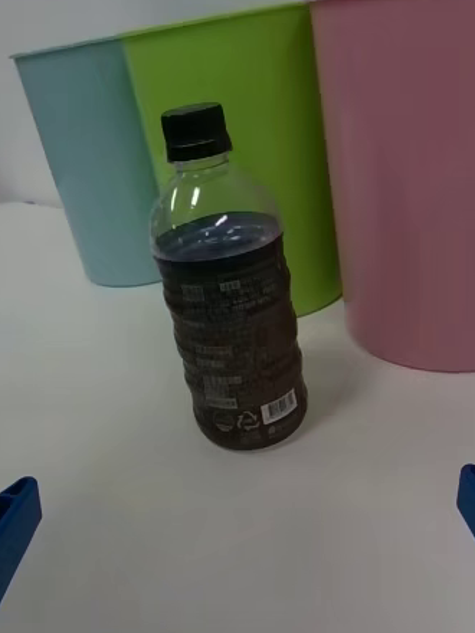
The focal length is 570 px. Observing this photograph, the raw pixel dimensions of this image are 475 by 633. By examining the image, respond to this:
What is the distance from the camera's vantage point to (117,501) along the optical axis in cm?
30.3

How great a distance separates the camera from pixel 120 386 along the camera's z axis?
40.6cm

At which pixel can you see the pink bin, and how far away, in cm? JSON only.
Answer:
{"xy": [459, 158], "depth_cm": 28.9}

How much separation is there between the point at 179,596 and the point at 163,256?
0.504 ft

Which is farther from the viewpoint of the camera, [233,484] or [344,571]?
[233,484]

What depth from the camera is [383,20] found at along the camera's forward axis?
272 millimetres

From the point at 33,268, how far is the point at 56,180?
0.173 m

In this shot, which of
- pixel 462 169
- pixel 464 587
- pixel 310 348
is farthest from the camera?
pixel 310 348

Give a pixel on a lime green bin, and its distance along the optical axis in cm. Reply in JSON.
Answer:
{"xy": [245, 138], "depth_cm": 37.8}

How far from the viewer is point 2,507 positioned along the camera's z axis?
0.427 feet

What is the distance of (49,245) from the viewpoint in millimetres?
737

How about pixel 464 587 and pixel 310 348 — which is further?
pixel 310 348

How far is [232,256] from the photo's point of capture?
26.4 cm

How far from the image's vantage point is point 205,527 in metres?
0.277

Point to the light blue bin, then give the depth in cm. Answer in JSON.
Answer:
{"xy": [85, 167], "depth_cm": 49.8}

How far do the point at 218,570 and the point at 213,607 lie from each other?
1.9 centimetres

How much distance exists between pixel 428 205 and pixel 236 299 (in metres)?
0.122

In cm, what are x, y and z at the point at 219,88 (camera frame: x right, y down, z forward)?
(-1.1, -14.5, 36.3)

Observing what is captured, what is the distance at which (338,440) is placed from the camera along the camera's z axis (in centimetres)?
31.6

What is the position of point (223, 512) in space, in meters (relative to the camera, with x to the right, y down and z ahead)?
(-0.007, 0.099, 0.283)
